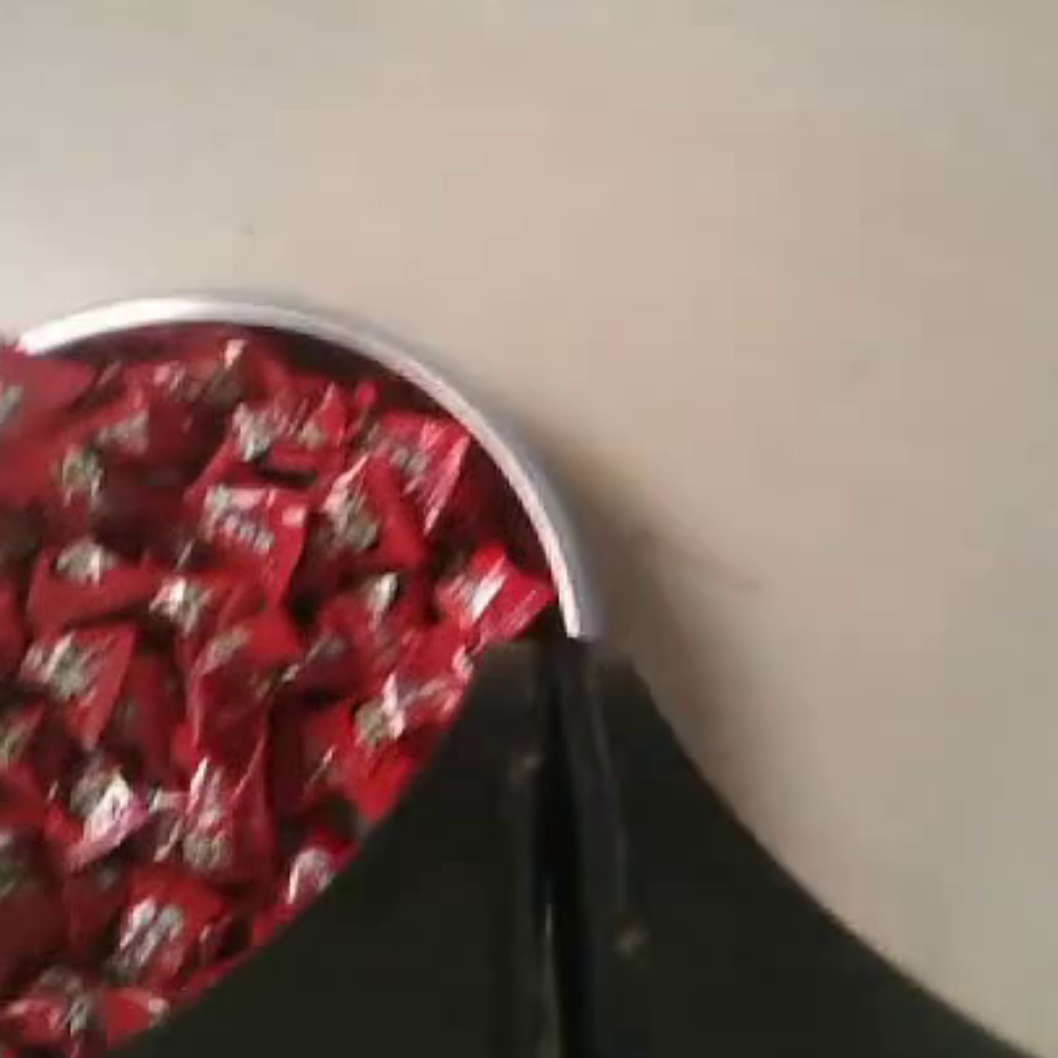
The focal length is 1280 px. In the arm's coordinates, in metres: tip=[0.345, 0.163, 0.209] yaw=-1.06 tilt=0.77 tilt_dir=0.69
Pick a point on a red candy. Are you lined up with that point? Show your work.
Red candy: pixel (144, 625)
Going straight down, the gripper lands at: (693, 859)
Offset right in the image ≈ -0.137 m
Offset up in the image ≈ 0.055 m
Image right, in the arm's axes = (cos(yaw), sin(yaw)) = (cos(-1.06), sin(-1.06)) = (0.489, -0.872)
Image up, in the arm's axes = (-sin(yaw), cos(yaw)) = (0.872, 0.489)
Move = offset right · image right + offset up · image up = -0.137 · (0.489, -0.872) + 0.055 · (0.872, 0.489) = (-0.019, 0.146) m
Goal = tip + move = (0.345, 0.163) + (-0.019, 0.146) = (0.326, 0.309) m
Length of the move = √((-0.019)² + 0.146²) = 0.147 m
Lined up (within 0.02 m)? 0.147 ≥ 0.02, so no
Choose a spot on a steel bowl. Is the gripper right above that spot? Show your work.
Steel bowl: pixel (338, 333)
Going straight down, the gripper lands at: (693, 859)
Offset right in the image ≈ -0.090 m
Offset up in the image ≈ 0.133 m
Image right, in the arm's axes = (cos(yaw), sin(yaw)) = (cos(-1.06), sin(-1.06)) = (0.489, -0.872)
Image up, in the arm's axes = (-sin(yaw), cos(yaw)) = (0.872, 0.489)
Move = offset right · image right + offset up · image up = -0.090 · (0.489, -0.872) + 0.133 · (0.872, 0.489) = (0.072, 0.144) m
Goal = tip + move = (0.345, 0.163) + (0.072, 0.144) = (0.417, 0.307) m
Length of the move = √(0.072² + 0.144²) = 0.161 m
Lined up (within 0.02 m)? 0.161 ≥ 0.02, so no
